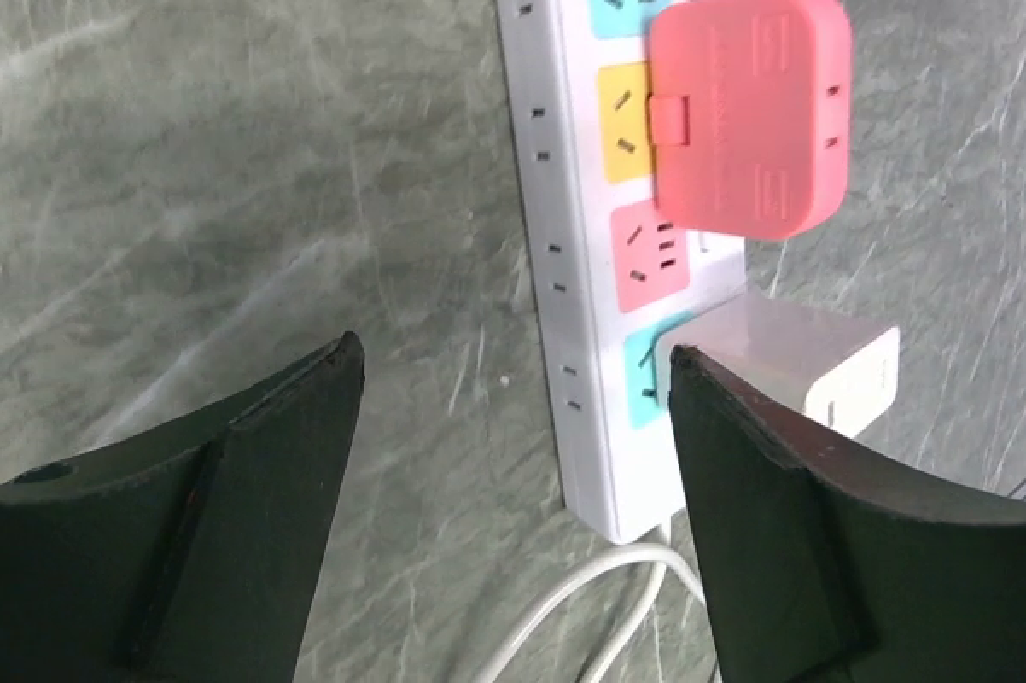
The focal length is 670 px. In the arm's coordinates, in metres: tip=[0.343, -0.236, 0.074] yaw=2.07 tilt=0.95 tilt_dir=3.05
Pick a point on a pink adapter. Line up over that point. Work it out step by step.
Pink adapter: pixel (750, 103)
Where the gripper would land: (390, 312)
Error right in the picture ≈ 0.070 m
Error up in the picture ≈ 0.061 m
Picture right, in the arm's axes = (cos(yaw), sin(yaw)) = (cos(2.07), sin(2.07)) = (-0.479, 0.878)
Picture up, in the arm's axes = (-sin(yaw), cos(yaw)) = (-0.878, -0.479)
Move = error right · picture right + error up · picture up = 0.070 · (-0.479, 0.878) + 0.061 · (-0.878, -0.479) = (-0.087, 0.032) m
Target = tip + move = (0.343, -0.236) + (-0.087, 0.032) = (0.256, -0.204) m
Length of the move = √((-0.087)² + 0.032²) = 0.093 m
Already lined up (within 0.02 m)? 0.093 ≥ 0.02, so no
